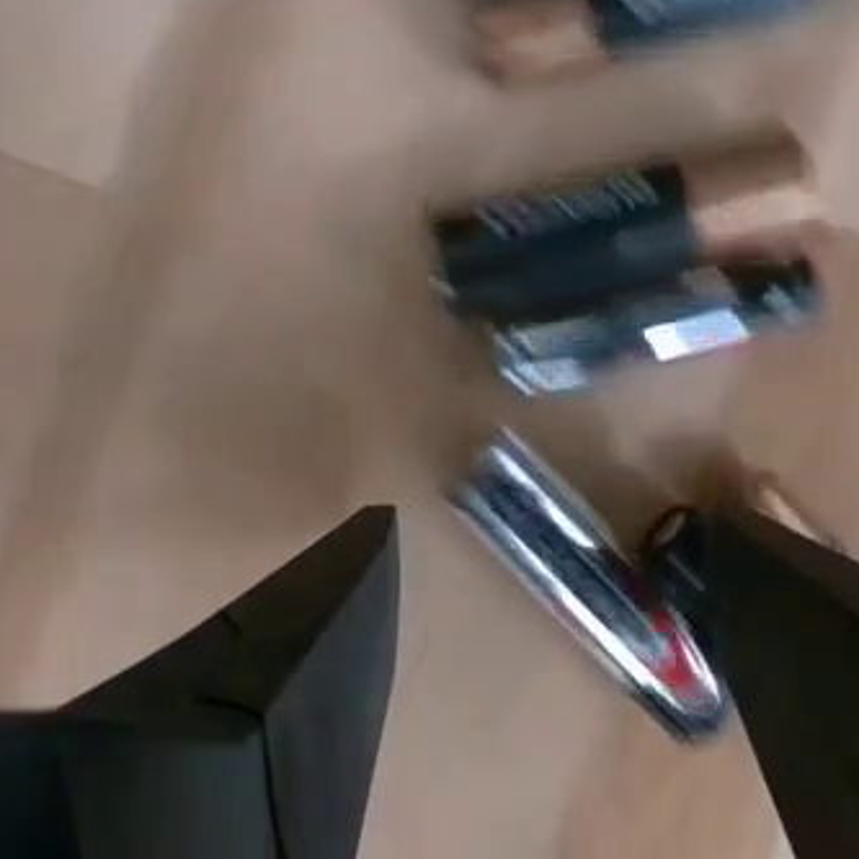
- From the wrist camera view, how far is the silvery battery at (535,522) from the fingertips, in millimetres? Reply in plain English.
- The silvery battery at (535,522) lies roughly 5 mm from the fingertips.
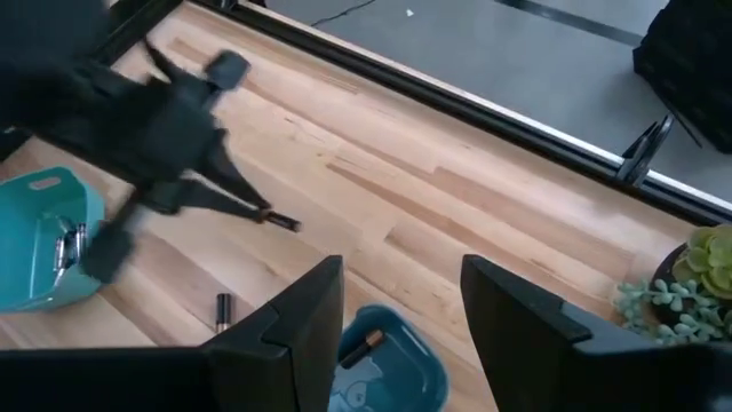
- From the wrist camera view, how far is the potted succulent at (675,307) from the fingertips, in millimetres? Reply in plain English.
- The potted succulent at (675,307) lies roughly 313 mm from the fingertips.
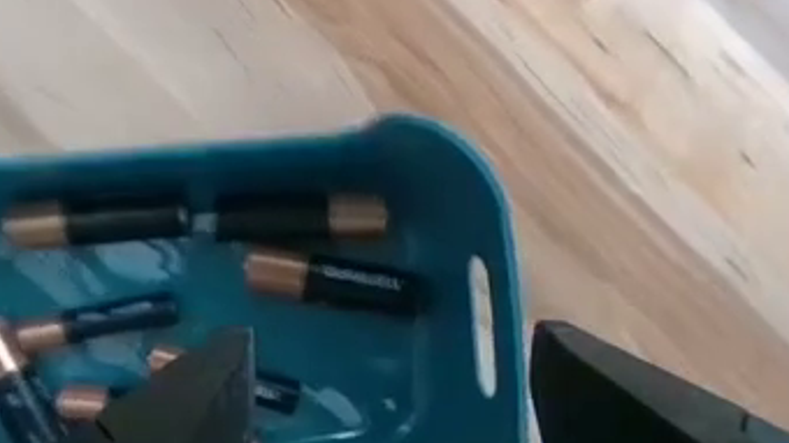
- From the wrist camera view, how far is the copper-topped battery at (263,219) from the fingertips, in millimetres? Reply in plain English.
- The copper-topped battery at (263,219) lies roughly 114 mm from the fingertips.
